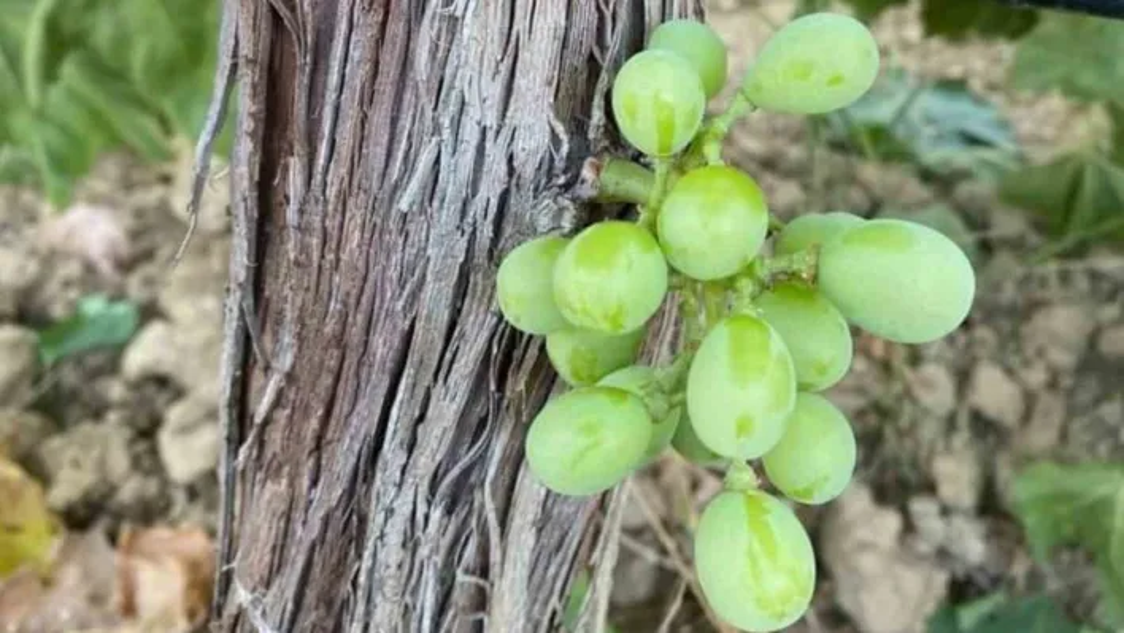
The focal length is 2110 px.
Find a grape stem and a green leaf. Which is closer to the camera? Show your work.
Grape stem: pixel (615, 181), depth ≈ 32.8 cm
Green leaf: pixel (927, 126), depth ≈ 72.8 cm
Depths: 32.8 < 72.8
Answer: grape stem
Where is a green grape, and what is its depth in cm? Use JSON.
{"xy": [897, 280], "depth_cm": 30.8}
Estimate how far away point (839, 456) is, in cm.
32.3
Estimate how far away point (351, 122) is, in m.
0.34
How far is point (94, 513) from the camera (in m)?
0.62
